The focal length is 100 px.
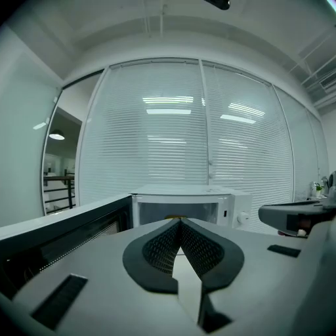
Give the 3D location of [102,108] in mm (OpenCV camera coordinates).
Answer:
(-640, -565, 798)

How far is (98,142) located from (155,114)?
1.789ft

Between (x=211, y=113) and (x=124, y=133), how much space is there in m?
0.733

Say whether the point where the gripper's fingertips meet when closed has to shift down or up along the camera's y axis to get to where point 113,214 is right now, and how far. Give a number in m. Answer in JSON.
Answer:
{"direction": "down", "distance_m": 0.059}

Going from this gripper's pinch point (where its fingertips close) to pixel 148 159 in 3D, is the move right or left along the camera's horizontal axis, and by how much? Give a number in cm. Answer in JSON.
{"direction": "left", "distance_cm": 16.4}

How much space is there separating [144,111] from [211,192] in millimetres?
794

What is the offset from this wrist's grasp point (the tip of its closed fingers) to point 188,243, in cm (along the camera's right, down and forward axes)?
(-0.2, 2.4, -2.1)

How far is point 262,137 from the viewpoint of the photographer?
2.169 ft

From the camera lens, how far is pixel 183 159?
2.305ft

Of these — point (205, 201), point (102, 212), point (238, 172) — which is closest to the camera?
point (102, 212)

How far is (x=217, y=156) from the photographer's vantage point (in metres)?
0.676

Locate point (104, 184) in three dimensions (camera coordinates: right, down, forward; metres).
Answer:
(-0.508, 0.131, 0.731)

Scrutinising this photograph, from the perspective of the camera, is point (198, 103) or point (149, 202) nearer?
point (149, 202)

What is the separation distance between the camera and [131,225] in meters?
0.288

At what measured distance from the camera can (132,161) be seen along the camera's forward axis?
0.732 meters

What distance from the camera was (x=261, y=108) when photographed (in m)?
0.686

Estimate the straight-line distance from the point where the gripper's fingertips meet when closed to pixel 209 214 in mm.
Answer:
339

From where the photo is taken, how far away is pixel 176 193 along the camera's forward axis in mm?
338

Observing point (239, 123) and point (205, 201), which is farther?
point (239, 123)

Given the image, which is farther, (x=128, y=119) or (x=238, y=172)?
(x=128, y=119)

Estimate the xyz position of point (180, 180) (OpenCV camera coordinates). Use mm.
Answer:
(85, 87, 694)

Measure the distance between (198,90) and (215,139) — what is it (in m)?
0.512

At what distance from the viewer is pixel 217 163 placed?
672 millimetres

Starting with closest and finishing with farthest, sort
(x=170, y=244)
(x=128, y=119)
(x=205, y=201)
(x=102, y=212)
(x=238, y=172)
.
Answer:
(x=170, y=244) < (x=102, y=212) < (x=205, y=201) < (x=238, y=172) < (x=128, y=119)

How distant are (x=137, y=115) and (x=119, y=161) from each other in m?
0.409

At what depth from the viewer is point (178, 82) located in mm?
770

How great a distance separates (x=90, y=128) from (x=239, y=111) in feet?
4.527
